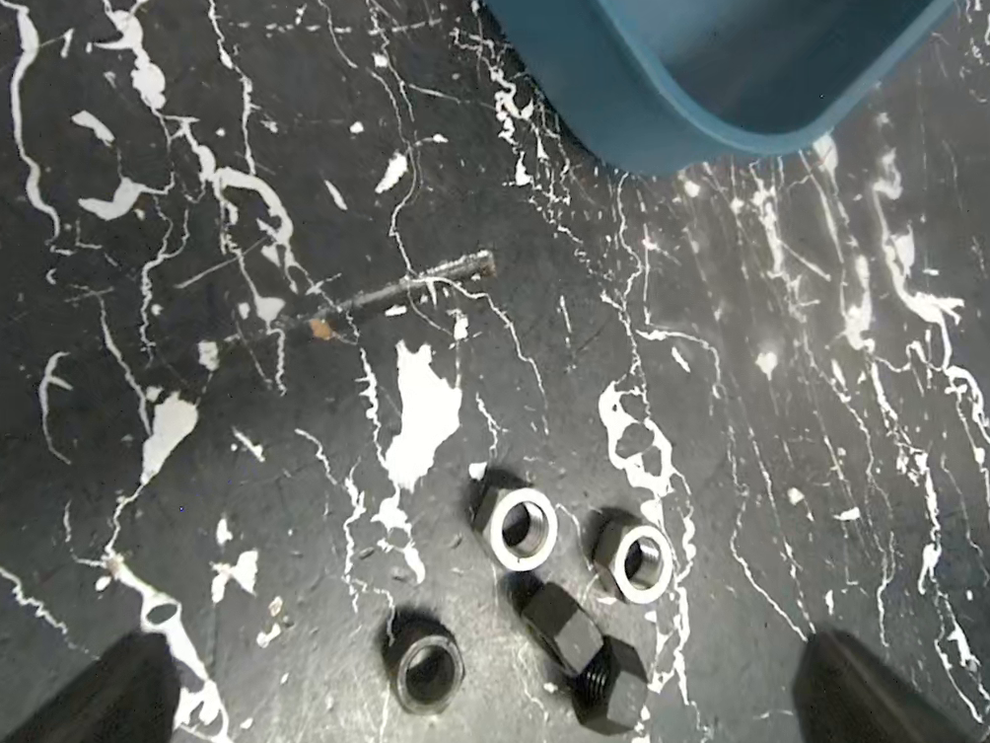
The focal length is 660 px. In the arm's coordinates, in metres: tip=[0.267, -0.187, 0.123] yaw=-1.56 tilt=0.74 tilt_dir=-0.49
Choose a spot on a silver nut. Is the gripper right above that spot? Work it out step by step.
Silver nut: pixel (633, 559)
Spot straight below the gripper: (339, 535)
Gap right in the picture ≈ 0.103 m
Gap up in the picture ≈ -0.014 m
Picture right, in the arm's axes = (cos(yaw), sin(yaw)) = (cos(-1.56), sin(-1.56)) = (0.011, -1.000)
Picture up, in the arm's axes = (-sin(yaw), cos(yaw)) = (1.000, 0.011)
Move = gap right × picture right + gap up × picture up = 0.103 × (0.011, -1.000) + (-0.014) × (1.000, 0.011) = (-0.013, -0.103) m
Goal = tip + move = (0.267, -0.187) + (-0.013, -0.103) = (0.254, -0.290) m
Length of the move = √((-0.013)² + (-0.103)²) = 0.104 m
Lined up (within 0.02 m)? 0.104 ≥ 0.02, so no
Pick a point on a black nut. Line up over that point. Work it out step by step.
Black nut: pixel (560, 625)
Spot straight below the gripper: (339, 535)
Gap right in the picture ≈ 0.062 m
Gap up in the picture ≈ -0.025 m
Picture right, in the arm's axes = (cos(yaw), sin(yaw)) = (cos(-1.56), sin(-1.56)) = (0.011, -1.000)
Picture up, in the arm's axes = (-sin(yaw), cos(yaw)) = (1.000, 0.011)
Move = gap right × picture right + gap up × picture up = 0.062 × (0.011, -1.000) + (-0.025) × (1.000, 0.011) = (-0.024, -0.062) m
Goal = tip + move = (0.267, -0.187) + (-0.024, -0.062) = (0.243, -0.249) m
Length of the move = √((-0.024)² + (-0.062)²) = 0.066 m
Lined up already (within 0.02 m)? 0.066 ≥ 0.02, so no
